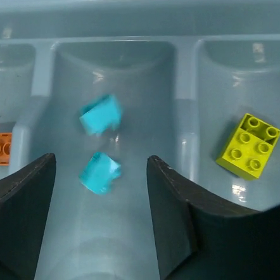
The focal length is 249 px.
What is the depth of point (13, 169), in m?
0.18
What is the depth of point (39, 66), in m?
0.22
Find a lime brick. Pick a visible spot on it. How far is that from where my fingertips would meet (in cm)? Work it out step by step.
Where the fingertips would meet: pixel (99, 160), depth ~ 14.9 cm
Lime brick: pixel (248, 145), depth ~ 20.2 cm
Ahead = object depth - fingertip depth = 20.2 - 14.9 = 5.3 cm
Right of the fingertips ~ 12.1 cm
Down from the fingertips ~ -0.6 cm
Straight-line distance = sqrt(ahead**2 + right**2 + down**2) = sqrt(5.3**2 + 12.1**2 + (-0.6)**2) = 13.2 cm
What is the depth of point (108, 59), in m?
0.23
